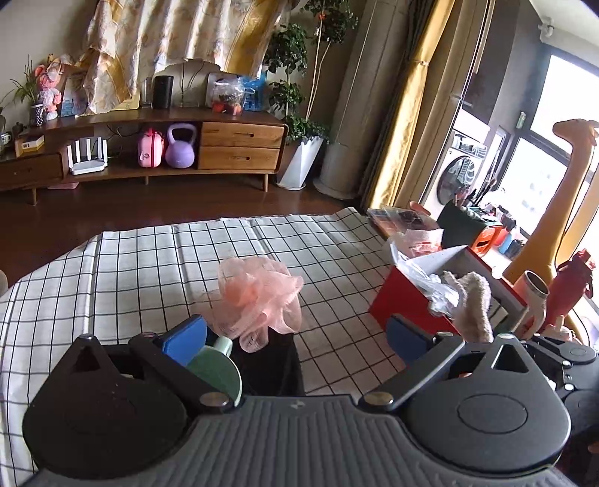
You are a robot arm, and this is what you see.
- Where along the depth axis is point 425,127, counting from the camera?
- Approximately 152.9 centimetres.
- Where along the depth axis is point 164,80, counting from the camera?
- Approximately 127.0 centimetres.
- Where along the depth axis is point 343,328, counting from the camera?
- Approximately 42.8 centimetres.
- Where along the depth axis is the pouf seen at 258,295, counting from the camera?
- Approximately 32.1 centimetres.
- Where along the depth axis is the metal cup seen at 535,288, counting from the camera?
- Approximately 43.0 centimetres.
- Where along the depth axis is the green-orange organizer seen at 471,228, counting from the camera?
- Approximately 61.3 centimetres.
